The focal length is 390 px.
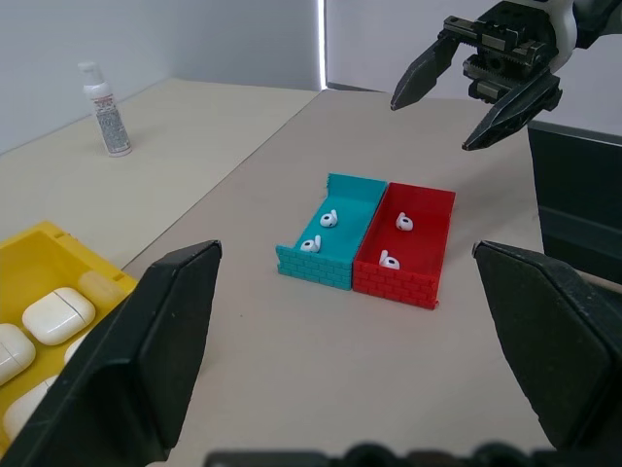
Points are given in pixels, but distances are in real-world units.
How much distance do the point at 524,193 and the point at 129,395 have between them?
0.48 meters

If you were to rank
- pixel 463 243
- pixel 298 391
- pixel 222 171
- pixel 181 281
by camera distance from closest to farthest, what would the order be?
pixel 181 281 < pixel 298 391 < pixel 463 243 < pixel 222 171

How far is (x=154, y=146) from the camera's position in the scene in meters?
0.62

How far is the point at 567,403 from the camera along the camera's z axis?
6.8cm

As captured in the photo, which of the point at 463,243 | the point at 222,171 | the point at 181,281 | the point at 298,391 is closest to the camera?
the point at 181,281

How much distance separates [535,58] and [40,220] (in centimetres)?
52.8

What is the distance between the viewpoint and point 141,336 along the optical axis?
6.1 cm

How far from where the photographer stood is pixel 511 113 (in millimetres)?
241

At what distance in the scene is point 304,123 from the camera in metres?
0.67

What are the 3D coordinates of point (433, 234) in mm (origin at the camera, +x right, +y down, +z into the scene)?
(126, 0, 393)

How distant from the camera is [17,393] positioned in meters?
0.27

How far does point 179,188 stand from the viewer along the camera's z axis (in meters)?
0.51

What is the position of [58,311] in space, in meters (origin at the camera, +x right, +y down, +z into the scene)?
(-0.199, 0.060, 0.299)

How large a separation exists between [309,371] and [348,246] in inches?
5.64

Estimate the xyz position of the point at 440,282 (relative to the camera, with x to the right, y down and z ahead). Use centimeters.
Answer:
(11.5, 4.2, 34.0)

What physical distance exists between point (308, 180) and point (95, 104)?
32.6 cm

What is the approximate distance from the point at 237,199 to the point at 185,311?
408mm

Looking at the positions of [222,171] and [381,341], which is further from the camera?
[222,171]

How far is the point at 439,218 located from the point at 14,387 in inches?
15.80

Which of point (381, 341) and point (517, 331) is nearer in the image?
point (517, 331)

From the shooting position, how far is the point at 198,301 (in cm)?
8.2

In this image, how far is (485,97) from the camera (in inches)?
11.60

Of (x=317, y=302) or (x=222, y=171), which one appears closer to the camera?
(x=317, y=302)
